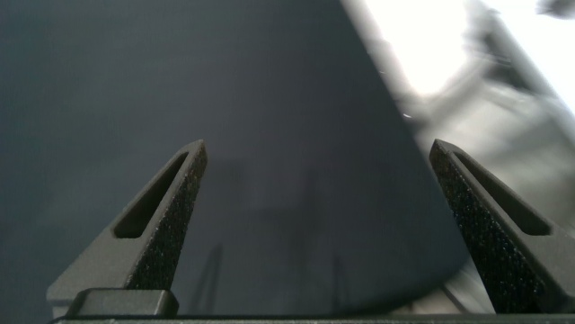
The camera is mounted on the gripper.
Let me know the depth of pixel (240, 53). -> Roughly 33.8 centimeters
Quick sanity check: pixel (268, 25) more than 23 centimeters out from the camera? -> Yes
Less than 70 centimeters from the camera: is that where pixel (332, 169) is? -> Yes
